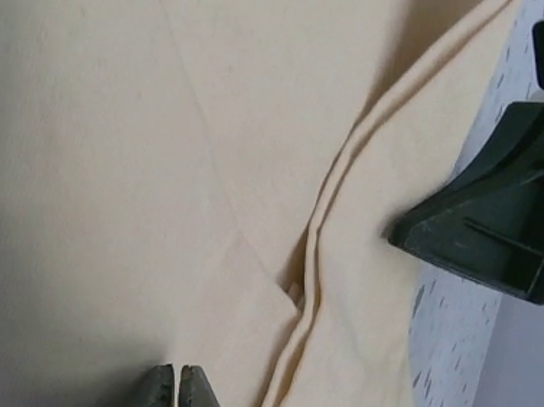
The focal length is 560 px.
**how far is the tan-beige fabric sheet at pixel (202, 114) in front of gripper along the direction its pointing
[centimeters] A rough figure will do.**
6 cm.

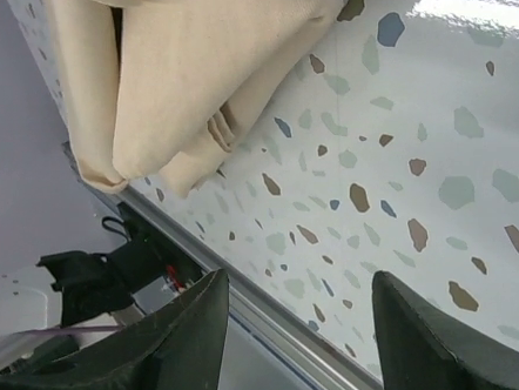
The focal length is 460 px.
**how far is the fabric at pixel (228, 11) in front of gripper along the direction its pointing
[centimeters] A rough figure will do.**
9 cm.

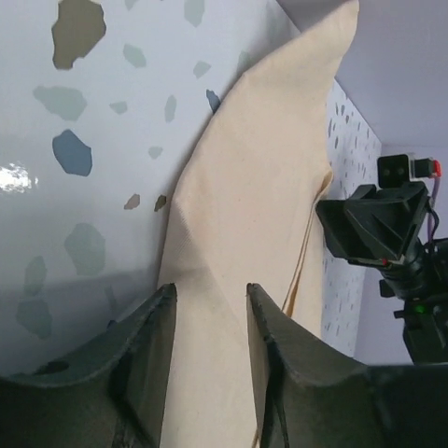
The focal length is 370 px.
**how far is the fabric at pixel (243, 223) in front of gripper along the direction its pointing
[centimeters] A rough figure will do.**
6 cm.

